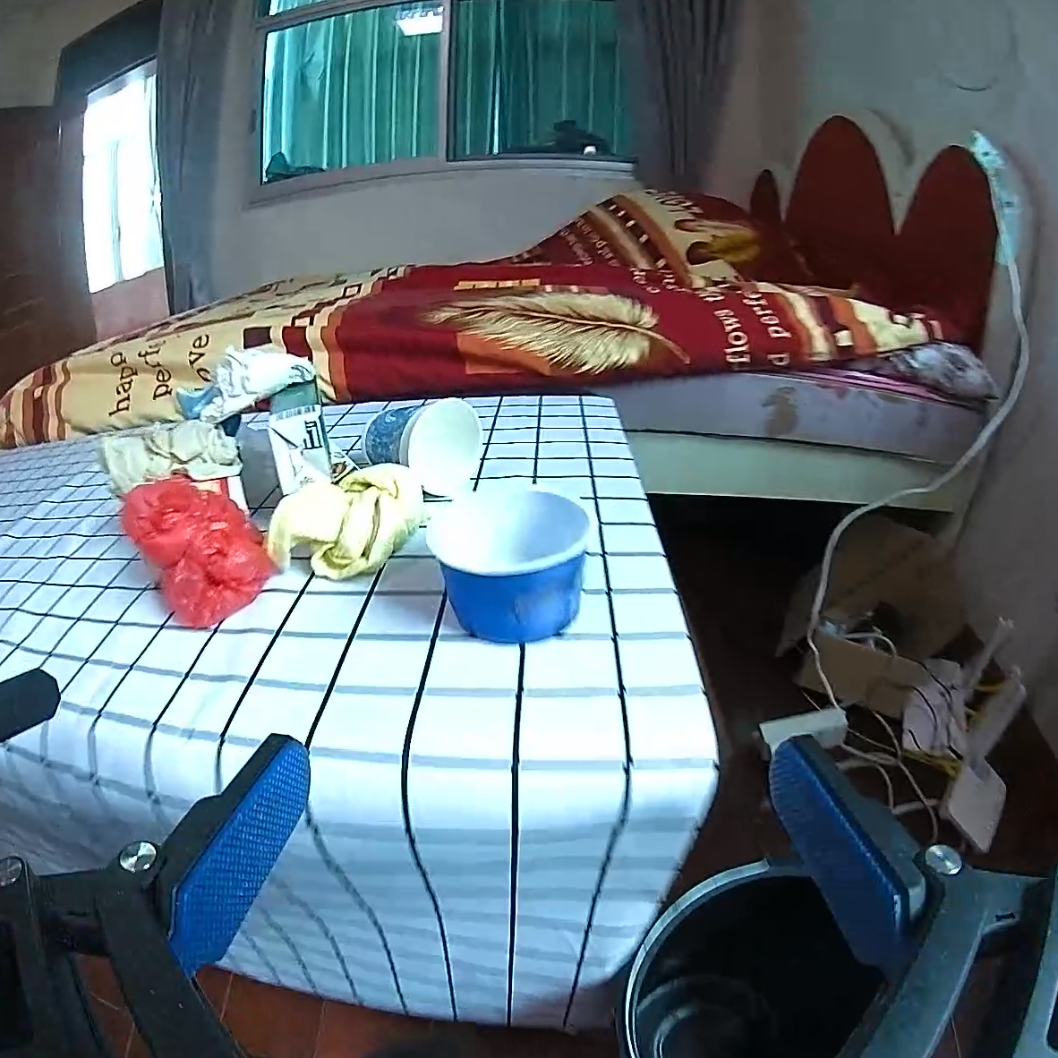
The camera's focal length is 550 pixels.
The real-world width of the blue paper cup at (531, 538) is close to 2.6 in.
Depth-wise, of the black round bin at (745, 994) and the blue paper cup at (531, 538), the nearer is the blue paper cup.
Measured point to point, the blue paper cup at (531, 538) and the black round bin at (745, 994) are 20.3 in apart.
